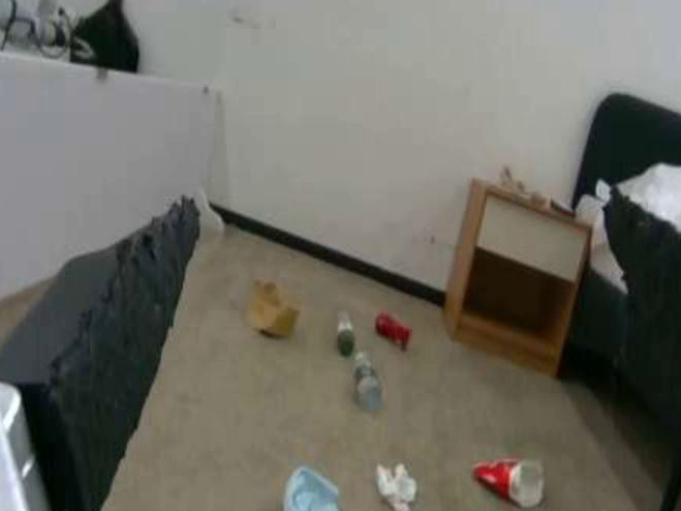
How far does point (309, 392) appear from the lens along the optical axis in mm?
1216

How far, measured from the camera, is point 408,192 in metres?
2.055

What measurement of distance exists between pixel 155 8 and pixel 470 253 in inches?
58.44

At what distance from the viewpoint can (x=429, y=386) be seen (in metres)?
1.428

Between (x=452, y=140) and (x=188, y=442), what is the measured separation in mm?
1423

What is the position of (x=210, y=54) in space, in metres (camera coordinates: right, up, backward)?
(-0.539, 0.628, -2.082)

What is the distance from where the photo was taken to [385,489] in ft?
3.161

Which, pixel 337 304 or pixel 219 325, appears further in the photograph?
pixel 337 304

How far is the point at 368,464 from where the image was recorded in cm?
104.3

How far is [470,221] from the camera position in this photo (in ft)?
6.180

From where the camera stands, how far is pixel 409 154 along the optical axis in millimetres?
2034

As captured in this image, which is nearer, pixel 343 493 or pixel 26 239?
pixel 343 493

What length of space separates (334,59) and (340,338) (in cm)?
96.9

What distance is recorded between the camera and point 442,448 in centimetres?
117.8

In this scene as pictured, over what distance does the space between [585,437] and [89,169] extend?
147.0cm

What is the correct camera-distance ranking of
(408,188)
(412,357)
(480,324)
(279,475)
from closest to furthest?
(279,475), (412,357), (480,324), (408,188)

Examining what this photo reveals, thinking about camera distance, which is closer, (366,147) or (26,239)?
(26,239)

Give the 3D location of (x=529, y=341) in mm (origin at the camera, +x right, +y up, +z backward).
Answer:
(682, -232, -1792)

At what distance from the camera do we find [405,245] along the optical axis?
2.083 m

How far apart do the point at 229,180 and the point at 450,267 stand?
3.159 feet

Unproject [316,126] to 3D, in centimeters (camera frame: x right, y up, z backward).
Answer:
(-9.6, 40.1, -206.7)

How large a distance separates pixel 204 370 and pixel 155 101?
733 mm

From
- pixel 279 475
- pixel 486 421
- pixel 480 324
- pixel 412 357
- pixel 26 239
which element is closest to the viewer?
pixel 279 475
